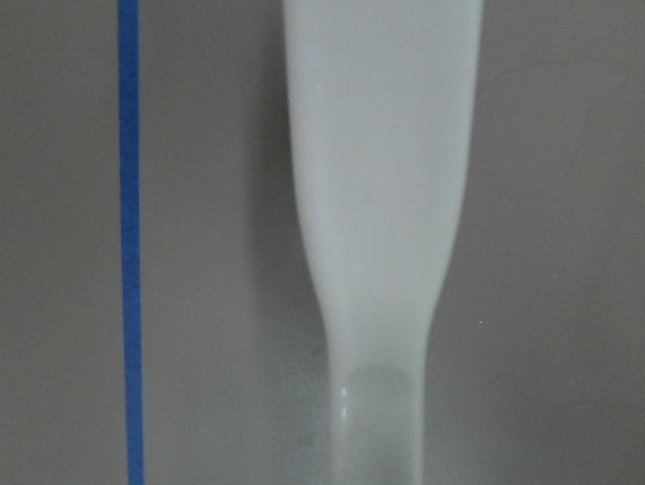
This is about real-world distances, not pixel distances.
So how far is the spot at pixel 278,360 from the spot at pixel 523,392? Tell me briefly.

approx 14.8 cm

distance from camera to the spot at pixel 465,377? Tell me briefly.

31.0 cm.

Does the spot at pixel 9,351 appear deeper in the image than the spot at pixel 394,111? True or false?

True.

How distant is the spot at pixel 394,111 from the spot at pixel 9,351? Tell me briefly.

Around 27.7 cm.

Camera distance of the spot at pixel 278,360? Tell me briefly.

Looks like 30.6 cm.

